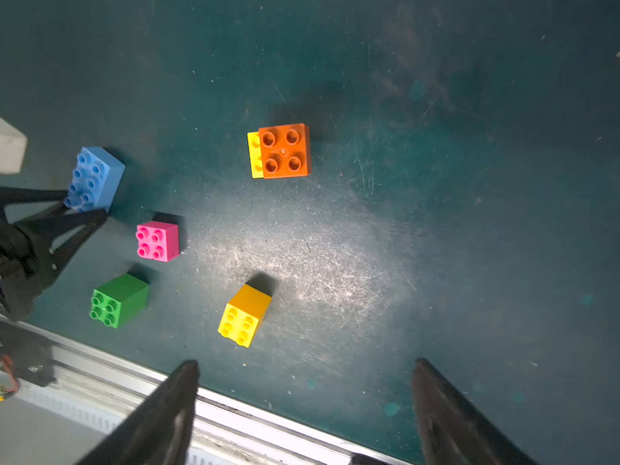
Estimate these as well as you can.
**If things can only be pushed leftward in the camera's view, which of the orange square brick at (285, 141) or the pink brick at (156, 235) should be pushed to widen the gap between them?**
the pink brick

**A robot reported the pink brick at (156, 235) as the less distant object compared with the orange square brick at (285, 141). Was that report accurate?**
no

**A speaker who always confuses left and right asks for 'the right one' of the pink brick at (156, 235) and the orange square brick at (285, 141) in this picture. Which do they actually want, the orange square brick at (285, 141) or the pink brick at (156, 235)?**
the pink brick

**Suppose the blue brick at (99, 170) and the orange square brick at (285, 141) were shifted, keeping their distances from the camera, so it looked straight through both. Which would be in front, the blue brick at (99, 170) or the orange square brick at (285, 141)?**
the orange square brick

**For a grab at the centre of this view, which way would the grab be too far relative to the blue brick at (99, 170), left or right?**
right

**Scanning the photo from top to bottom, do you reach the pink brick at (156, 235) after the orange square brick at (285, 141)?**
yes

